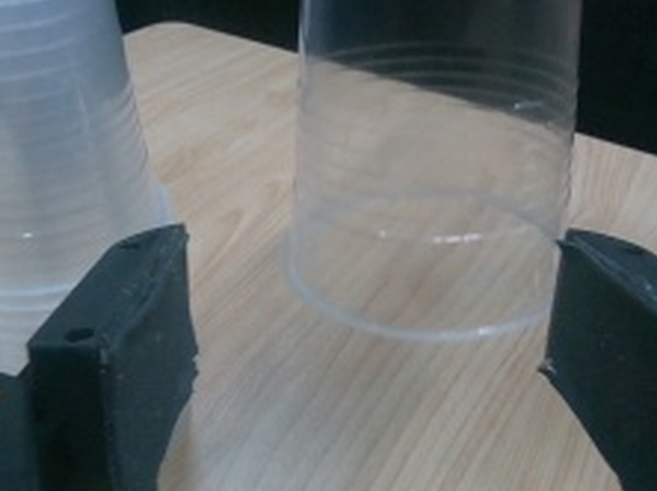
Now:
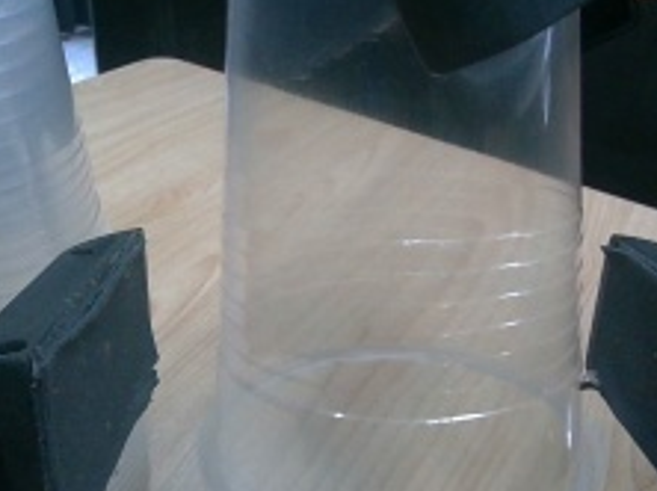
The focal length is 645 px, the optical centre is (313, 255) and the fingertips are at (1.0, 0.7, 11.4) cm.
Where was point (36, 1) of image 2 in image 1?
out of view
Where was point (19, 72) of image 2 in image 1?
[79, 21]
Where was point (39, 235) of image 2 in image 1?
[97, 176]
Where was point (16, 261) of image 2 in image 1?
[75, 201]
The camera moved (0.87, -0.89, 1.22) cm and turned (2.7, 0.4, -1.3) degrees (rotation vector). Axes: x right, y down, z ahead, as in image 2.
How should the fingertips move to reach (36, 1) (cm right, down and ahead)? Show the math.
In image 1: out of view, so can't triangulate
Depth by eye ≈ 13.5 cm
Right of the camera = (x - centre x) · depth / focal length = (36 - 313) · 13.5 / 645 = -5.8 cm
Down from the camera = (y - centre y) · depth / focal length = (1 - 255) · 13.5 / 645 = -5.3 cm
Offset = (right, down, depth) - fingertips = (-5.8, -5.3, 13.5) - (1.0, 0.7, 11.4) = (-6.8, -6.0, 2.1) cm
Between the fingers? no
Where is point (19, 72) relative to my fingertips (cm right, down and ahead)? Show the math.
In image 1: (79, 21)
Lens distortion: small
Corrected for the turn = (79, 21) rotated by (-2.7, -0.4, 1.3) degrees = (83, 49)
Parallax in x = 83 - 19 = 64 px
Pixels from centre = 83 - 313 = -230 px
Depth = (focal length · move right - pixels from centre · move ahead) / parallax = (645 · 0.87 - (-230) · 1.22) / 64 = (561.15 - (-280.6)) / 64 = 841.75 / 64 = 13.2 cm
Right of the camera = (x - centre x) · depth / focal length = (19 - 313) · 13.2 / 645 = -6.0 cm
Down from the camera = (y - centre y) · depth / focal length = (72 - 255) · 13.2 / 645 = -3.7 cm
Offset = (right, down, depth) - fingertips = (-6.0, -3.7, 13.2) - (1.0, 0.7, 11.4) = (-7.0, -4.4, 1.8) cm
Between the fingers? no
